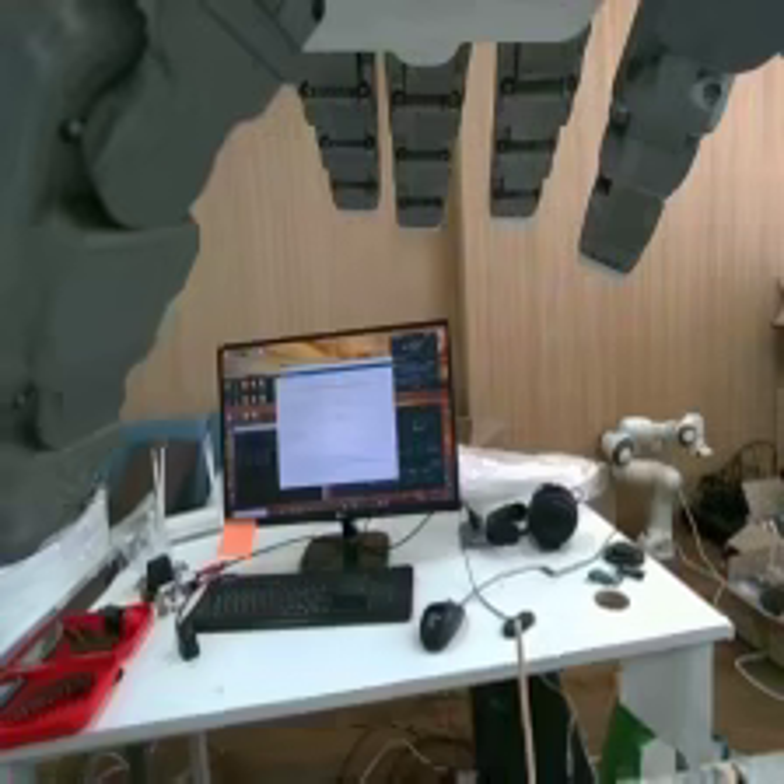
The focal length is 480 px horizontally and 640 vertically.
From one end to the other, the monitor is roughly 20.5 inches.
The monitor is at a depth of 42.7 inches.
